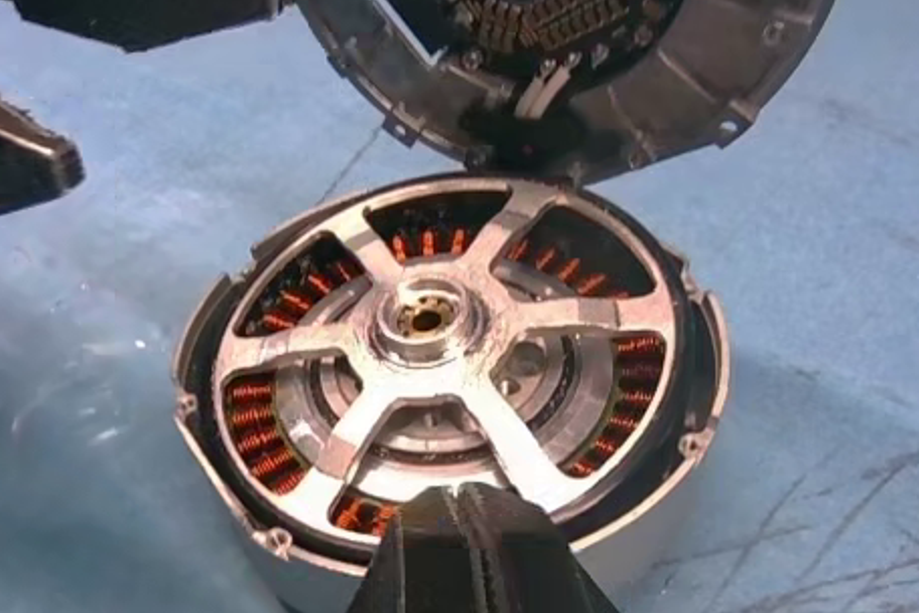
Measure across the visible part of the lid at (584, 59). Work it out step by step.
Physical size ~ 8.2 cm
Edges: (331, 59), (801, 59)
Apparent size = 801 - 331 = 470 px
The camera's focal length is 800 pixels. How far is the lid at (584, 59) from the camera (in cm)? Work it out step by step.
Distance from the camera = focal length * physical size / apparent size = 800 * 8.2 / 470 = 14.0 cm
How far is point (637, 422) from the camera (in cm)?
11.4
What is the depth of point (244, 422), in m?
0.139
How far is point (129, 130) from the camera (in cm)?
25.1
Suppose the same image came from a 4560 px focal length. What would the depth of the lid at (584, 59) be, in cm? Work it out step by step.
Distance from the camera = focal length * physical size / apparent size = 4560 * 8.2 / 470 = 79.6 cm
